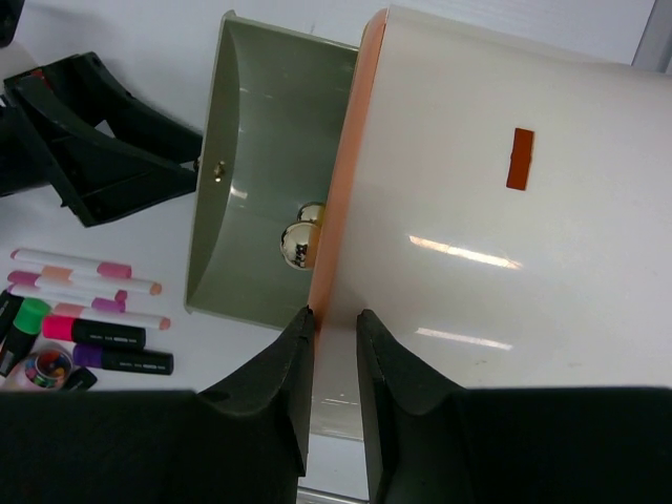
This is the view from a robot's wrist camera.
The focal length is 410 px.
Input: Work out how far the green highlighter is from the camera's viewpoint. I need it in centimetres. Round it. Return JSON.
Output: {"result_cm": 43}
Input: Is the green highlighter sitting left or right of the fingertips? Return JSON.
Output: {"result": "left"}
